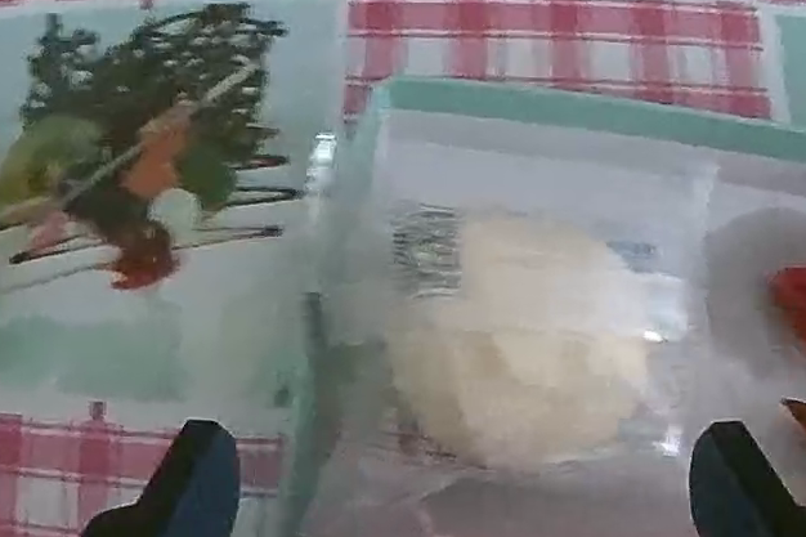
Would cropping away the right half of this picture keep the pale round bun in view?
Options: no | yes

no

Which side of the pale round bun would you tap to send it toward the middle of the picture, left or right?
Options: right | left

right

